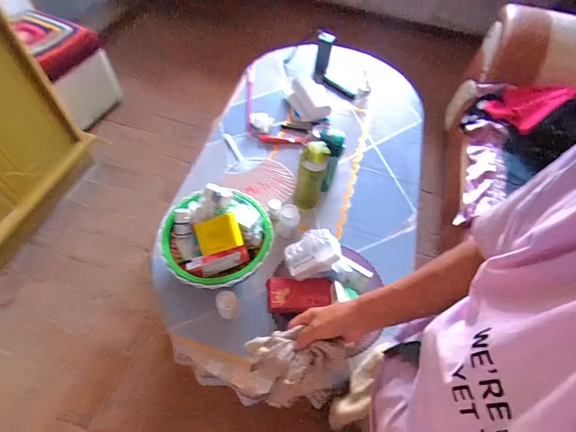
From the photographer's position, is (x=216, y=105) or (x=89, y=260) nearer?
(x=89, y=260)

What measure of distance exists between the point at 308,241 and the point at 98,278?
1.02 meters

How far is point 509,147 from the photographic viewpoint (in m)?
1.25

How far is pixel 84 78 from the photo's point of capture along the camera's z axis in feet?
5.34

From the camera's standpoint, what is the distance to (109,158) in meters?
1.62

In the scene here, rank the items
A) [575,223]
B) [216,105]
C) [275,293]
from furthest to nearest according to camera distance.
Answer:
[216,105], [275,293], [575,223]

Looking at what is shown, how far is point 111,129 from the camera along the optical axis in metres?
1.72

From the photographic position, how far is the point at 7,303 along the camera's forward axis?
1.19 metres

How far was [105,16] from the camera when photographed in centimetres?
210.9

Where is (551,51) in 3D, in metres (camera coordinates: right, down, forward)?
(1.113, -0.694, 1.372)

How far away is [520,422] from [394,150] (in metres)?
1.03

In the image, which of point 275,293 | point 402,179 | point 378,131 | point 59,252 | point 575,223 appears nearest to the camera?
point 575,223

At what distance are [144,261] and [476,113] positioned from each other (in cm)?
154.0

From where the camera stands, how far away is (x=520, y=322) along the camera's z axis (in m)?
0.20

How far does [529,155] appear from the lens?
1.20 meters

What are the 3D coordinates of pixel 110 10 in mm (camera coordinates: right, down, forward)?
(-1136, -1312, 2076)

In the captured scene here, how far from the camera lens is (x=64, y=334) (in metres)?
1.16

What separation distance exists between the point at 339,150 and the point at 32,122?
45.09 inches

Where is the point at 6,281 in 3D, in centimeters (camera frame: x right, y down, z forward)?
(-104.2, 24.2, 120.3)

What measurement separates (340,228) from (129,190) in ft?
3.47

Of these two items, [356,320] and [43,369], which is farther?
[43,369]

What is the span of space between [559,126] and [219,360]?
146.1 cm

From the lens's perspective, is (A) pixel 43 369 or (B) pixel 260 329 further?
(A) pixel 43 369
